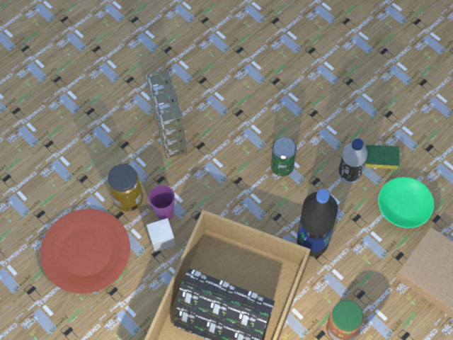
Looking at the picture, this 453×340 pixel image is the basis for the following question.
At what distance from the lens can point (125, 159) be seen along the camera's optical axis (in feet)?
7.874

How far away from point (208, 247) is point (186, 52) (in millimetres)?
638

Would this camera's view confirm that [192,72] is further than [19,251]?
Yes

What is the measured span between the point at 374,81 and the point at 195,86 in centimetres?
53.7

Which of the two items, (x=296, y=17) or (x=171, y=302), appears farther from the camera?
(x=296, y=17)

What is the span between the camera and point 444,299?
2160 millimetres

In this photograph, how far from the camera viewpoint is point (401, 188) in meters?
2.342

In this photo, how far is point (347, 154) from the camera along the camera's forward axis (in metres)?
2.242

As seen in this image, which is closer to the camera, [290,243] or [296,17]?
[290,243]

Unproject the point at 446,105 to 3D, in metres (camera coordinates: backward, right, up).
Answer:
(-2.463, 0.648, 0.188)

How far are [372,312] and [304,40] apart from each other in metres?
0.870

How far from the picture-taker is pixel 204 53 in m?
2.553

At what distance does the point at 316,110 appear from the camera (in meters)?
2.461

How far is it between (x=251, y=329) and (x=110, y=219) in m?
0.521

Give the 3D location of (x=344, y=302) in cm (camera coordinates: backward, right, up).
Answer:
(-207.6, 29.2, -32.7)

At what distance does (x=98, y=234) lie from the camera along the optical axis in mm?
2297

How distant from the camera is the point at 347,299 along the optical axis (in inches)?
87.17
